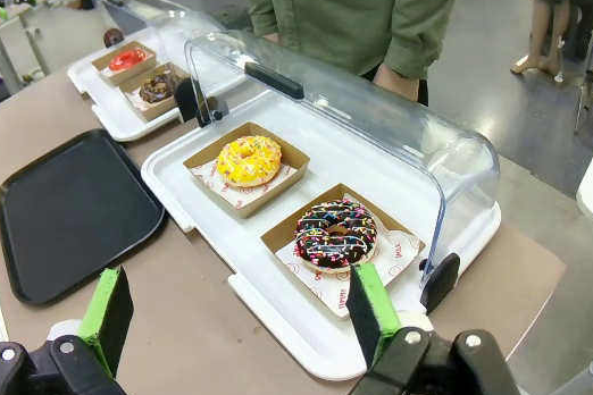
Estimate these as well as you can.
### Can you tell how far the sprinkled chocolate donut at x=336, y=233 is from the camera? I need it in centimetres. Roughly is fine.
44 centimetres

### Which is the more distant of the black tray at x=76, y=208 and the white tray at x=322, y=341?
the black tray

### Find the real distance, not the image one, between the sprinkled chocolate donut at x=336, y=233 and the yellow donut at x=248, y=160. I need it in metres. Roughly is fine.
0.18 metres

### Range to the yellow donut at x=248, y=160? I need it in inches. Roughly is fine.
22 inches

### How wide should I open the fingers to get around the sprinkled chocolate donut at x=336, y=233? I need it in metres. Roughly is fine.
0.09 metres

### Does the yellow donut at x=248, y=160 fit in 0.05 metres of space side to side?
no

